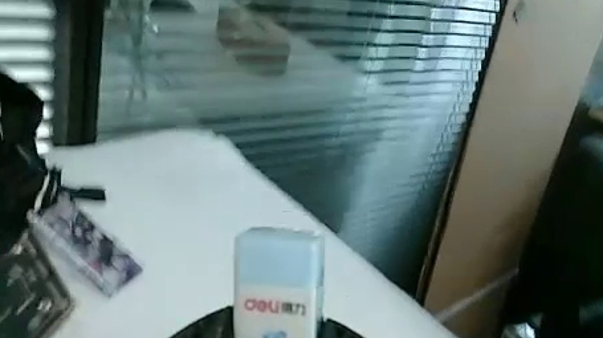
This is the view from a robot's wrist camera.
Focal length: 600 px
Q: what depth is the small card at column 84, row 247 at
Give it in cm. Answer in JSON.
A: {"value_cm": 52.1}
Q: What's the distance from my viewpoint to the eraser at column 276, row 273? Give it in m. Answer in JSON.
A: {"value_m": 0.125}
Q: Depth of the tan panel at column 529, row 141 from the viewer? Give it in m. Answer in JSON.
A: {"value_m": 1.213}
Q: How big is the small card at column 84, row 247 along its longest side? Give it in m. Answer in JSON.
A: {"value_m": 0.094}
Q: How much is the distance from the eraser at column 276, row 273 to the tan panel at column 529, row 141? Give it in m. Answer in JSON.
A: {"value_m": 1.204}
